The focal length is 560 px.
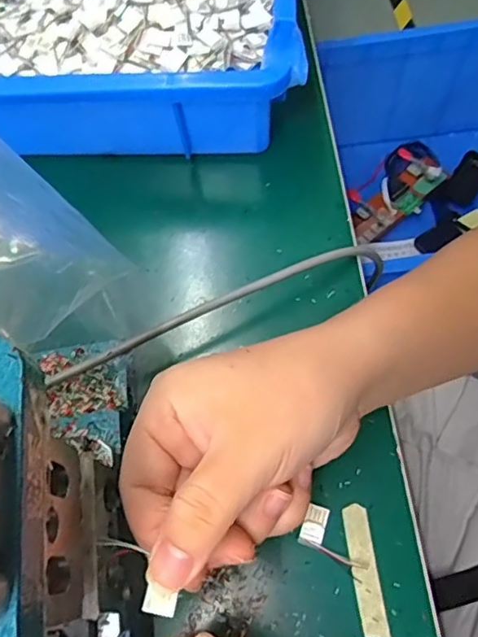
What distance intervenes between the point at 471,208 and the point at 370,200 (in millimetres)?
193

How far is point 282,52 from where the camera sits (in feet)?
1.118

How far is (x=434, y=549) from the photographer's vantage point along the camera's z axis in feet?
1.633

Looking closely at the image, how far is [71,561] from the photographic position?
0.639 ft

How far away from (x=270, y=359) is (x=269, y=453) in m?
0.041

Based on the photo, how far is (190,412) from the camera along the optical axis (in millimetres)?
227

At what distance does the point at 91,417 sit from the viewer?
11.32 inches

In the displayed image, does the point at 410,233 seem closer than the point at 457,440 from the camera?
No

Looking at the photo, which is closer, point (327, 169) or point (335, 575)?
point (335, 575)

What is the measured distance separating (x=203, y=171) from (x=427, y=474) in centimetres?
32.0

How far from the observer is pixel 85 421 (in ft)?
0.945

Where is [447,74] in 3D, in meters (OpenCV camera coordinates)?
(0.343, -0.402, 0.900)

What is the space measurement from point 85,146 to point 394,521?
0.308 meters

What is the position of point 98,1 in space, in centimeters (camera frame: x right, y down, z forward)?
(-10.7, -24.3, 41.8)

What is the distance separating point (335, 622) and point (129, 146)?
0.313 meters

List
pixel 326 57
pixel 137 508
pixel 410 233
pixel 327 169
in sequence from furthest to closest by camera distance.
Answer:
pixel 410 233, pixel 326 57, pixel 327 169, pixel 137 508

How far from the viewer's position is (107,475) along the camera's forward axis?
0.252m

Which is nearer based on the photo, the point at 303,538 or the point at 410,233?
the point at 303,538

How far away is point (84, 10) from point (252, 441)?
37.1 centimetres

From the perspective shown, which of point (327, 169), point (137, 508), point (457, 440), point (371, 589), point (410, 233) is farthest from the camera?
point (410, 233)

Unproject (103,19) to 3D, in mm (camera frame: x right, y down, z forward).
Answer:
(-102, -225, 411)

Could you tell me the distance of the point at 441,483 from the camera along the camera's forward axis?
484 millimetres

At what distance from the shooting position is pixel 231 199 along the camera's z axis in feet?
1.389
